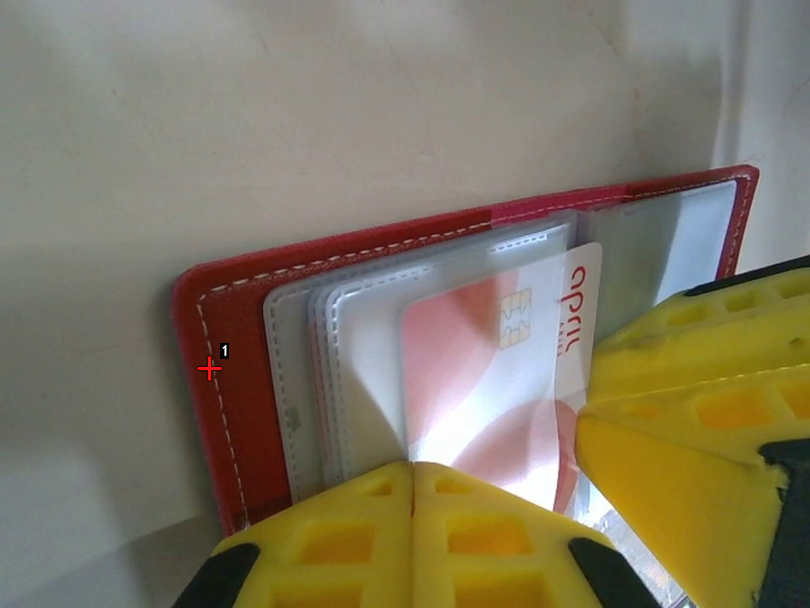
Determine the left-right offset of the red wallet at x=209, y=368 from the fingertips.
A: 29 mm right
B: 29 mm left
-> B
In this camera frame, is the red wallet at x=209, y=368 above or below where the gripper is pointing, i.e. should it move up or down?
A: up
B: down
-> A
